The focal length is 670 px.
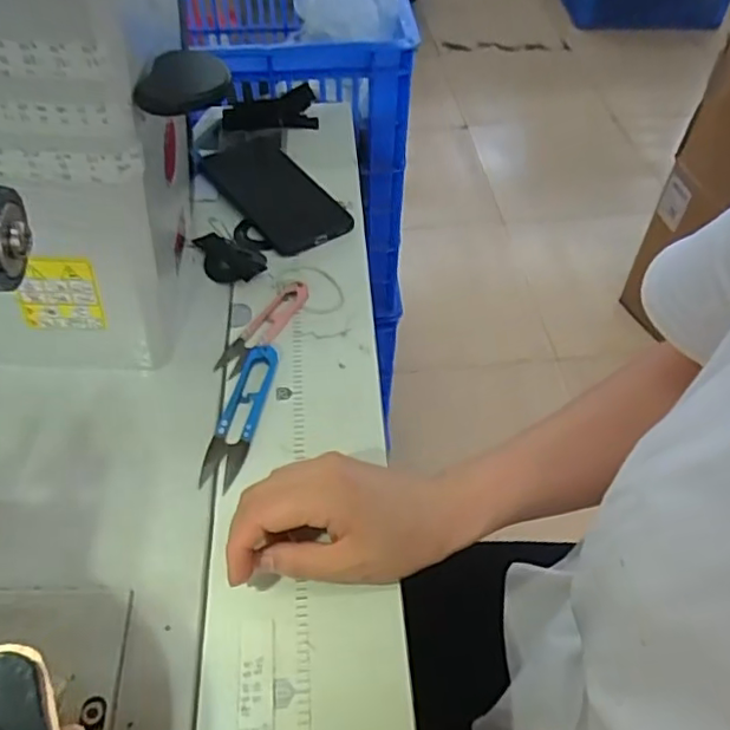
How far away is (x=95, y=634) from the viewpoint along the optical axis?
355 mm

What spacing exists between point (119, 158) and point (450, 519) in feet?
0.871

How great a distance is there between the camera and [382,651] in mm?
366

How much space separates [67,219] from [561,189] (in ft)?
6.129

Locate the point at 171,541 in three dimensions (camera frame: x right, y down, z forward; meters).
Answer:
(-0.115, 0.105, 0.399)

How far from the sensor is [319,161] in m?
0.657

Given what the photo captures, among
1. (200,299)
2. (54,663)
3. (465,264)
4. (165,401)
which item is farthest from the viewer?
(465,264)

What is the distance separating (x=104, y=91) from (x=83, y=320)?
0.163 metres

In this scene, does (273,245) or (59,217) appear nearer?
(59,217)

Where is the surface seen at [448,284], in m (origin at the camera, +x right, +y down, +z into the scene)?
(0.230, -0.224, 1.845)

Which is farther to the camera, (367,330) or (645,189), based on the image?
(645,189)

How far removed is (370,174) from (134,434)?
0.489m

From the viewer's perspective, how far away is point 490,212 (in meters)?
1.833

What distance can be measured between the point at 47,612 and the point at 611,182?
2.020 m

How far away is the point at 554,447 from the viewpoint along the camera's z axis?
415 mm

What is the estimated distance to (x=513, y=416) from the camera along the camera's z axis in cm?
138.9

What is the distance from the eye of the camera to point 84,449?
17.00 inches

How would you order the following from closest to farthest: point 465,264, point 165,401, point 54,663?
point 54,663
point 165,401
point 465,264

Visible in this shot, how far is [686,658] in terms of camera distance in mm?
244

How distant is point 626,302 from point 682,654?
4.552ft

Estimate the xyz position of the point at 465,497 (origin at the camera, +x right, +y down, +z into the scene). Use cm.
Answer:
(5.8, 7.6, 38.3)

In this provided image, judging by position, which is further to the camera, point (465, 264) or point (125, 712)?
point (465, 264)

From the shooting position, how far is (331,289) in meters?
0.543
